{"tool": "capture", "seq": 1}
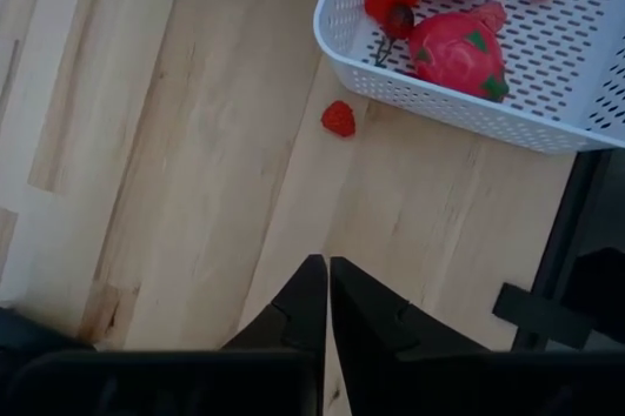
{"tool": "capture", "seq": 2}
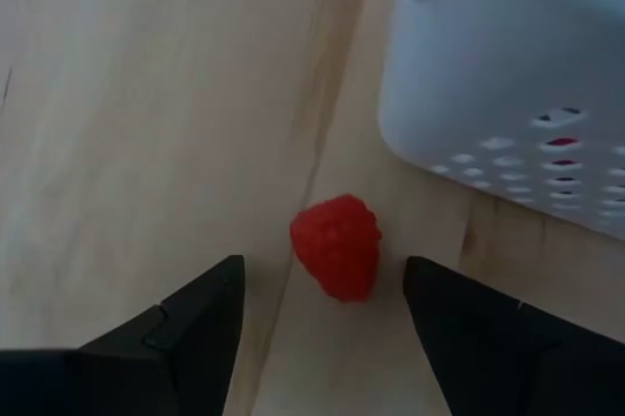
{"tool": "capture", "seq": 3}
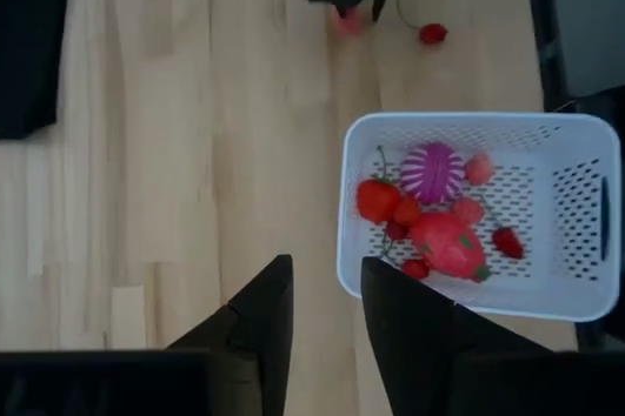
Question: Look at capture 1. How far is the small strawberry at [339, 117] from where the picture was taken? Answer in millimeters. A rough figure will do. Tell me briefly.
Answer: Roughly 287 mm.

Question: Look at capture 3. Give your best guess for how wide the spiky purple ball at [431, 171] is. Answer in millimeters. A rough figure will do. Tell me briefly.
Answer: Looks like 54 mm.

